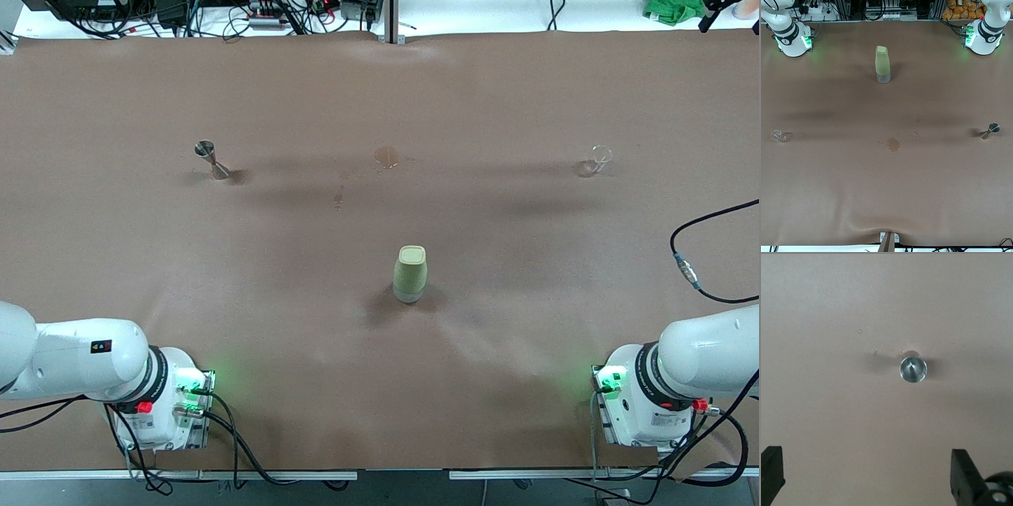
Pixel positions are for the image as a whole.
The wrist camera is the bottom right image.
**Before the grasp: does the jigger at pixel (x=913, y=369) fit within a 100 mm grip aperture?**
Yep

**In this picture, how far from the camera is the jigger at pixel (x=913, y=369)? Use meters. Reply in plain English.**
From the viewpoint of this photo, the jigger at pixel (x=913, y=369) is 0.51 m away.

